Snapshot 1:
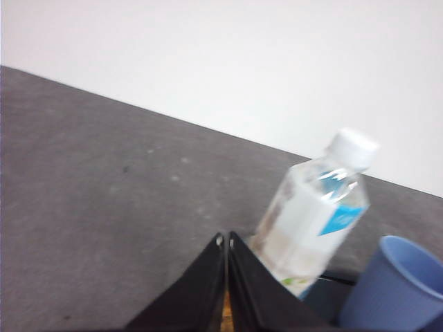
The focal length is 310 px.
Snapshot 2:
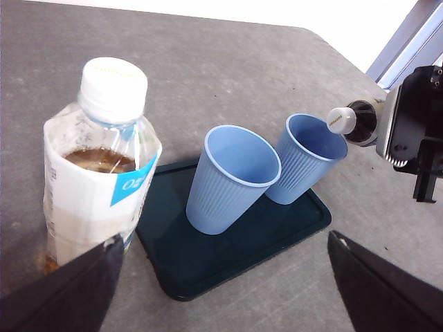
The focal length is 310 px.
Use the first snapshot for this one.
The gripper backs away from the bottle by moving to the left.
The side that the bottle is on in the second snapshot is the left.
